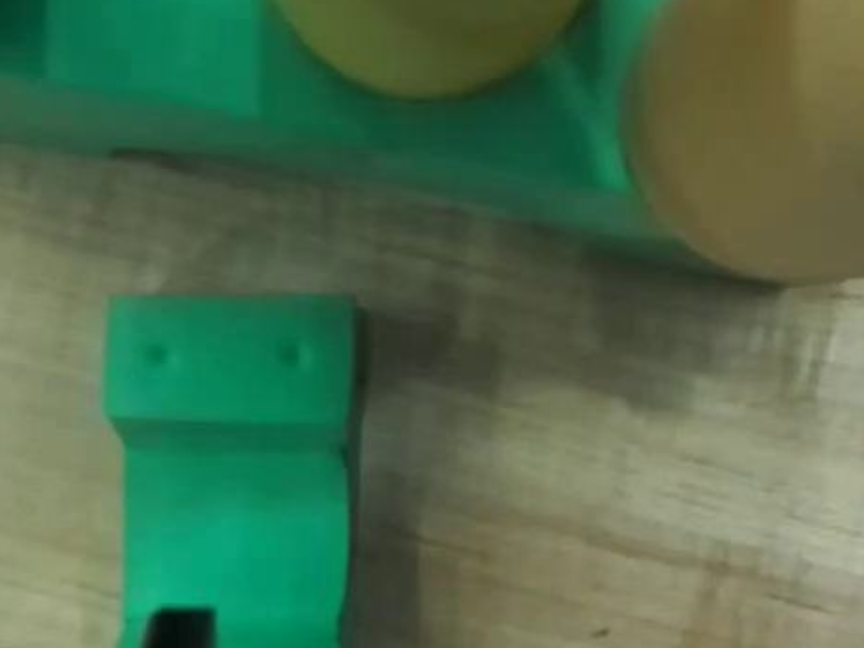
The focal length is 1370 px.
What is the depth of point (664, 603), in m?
0.24
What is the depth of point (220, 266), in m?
0.24
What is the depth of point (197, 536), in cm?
22.0
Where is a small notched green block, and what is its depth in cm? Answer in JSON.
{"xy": [229, 366], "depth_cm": 20.2}
